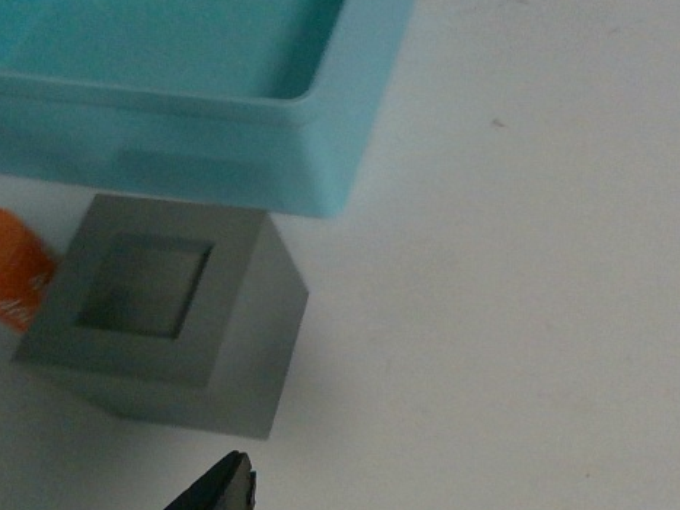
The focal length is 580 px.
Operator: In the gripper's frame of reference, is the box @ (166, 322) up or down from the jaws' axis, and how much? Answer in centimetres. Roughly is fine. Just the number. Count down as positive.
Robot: 6
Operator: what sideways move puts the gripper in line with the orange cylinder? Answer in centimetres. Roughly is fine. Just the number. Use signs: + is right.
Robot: -20
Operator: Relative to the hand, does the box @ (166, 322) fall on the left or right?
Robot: left
